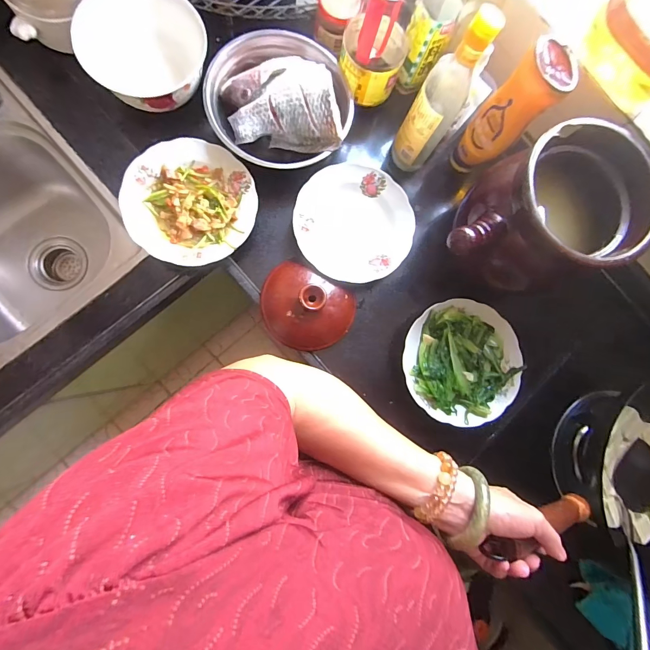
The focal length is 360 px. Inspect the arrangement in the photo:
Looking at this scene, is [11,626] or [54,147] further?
[54,147]

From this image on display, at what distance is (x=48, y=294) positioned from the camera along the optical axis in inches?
28.50

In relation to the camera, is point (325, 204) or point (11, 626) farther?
point (325, 204)

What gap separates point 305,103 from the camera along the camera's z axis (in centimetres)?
53.9

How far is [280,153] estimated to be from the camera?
601 mm

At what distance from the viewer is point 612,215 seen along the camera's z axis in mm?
505

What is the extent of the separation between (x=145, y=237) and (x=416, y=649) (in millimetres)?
568

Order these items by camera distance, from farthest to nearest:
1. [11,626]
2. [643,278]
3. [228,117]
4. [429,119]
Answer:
[643,278]
[228,117]
[429,119]
[11,626]

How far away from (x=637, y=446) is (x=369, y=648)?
65.9 cm

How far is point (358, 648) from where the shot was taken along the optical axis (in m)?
0.134

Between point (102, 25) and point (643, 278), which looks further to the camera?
point (643, 278)

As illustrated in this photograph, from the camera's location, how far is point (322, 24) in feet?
1.944

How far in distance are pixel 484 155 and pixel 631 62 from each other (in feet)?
0.696

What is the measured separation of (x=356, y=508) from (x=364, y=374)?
387 mm

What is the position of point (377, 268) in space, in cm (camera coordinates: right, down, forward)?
(8.8, -9.4, 59.0)

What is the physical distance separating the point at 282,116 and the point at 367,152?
0.383 metres

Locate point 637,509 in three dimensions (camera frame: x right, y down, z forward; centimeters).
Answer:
(48.9, 29.0, 55.7)

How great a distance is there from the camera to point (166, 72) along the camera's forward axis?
58.2cm

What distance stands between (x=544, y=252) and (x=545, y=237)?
25 millimetres

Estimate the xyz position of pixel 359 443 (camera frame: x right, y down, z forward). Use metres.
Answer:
(0.033, 0.111, 0.333)

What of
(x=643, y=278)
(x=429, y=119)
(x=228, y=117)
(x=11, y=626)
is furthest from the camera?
(x=643, y=278)

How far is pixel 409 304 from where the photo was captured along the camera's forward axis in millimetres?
631

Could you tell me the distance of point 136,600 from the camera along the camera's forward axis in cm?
10.0
